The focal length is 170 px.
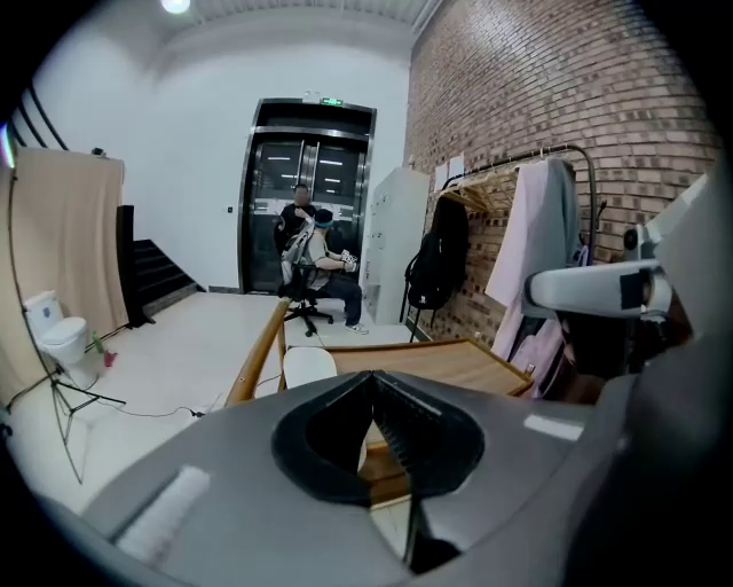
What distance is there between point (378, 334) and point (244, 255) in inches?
93.44

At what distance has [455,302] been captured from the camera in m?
1.356

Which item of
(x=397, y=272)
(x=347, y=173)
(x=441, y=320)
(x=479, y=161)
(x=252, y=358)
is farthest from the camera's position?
(x=347, y=173)

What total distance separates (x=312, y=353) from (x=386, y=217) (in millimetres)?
1784

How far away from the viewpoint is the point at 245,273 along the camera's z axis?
2.459m

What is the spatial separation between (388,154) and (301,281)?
2.431 metres

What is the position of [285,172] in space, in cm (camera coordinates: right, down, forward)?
(-126.3, -183.6, 221.8)

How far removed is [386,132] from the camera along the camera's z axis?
219.5cm

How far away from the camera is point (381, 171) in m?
2.393

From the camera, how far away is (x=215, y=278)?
7.519 feet

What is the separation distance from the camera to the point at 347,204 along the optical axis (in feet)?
8.505

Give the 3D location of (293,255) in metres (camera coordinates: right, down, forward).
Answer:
(-0.657, -0.322, 1.454)

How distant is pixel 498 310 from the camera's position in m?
0.946

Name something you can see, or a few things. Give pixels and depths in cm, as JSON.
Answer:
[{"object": "white slipper", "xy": [306, 366], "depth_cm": 34.7}]

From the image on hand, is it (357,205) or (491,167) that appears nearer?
(491,167)

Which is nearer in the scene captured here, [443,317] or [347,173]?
[443,317]

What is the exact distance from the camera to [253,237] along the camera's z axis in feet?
7.849

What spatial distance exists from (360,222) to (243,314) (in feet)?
6.998
